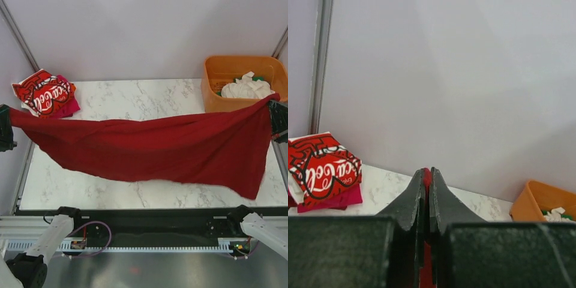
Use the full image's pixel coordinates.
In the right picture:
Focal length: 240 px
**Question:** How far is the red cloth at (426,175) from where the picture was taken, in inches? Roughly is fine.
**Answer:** Roughly 5 inches from the viewpoint.

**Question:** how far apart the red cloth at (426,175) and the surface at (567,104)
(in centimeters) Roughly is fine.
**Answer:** Approximately 86 centimeters.

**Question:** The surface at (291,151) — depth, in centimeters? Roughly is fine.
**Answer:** Looks like 64 centimeters.

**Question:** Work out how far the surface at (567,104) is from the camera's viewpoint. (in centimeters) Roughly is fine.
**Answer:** Close to 82 centimeters.

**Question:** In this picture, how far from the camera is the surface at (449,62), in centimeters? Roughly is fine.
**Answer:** 74 centimeters.

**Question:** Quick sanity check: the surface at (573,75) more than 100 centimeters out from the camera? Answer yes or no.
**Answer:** No

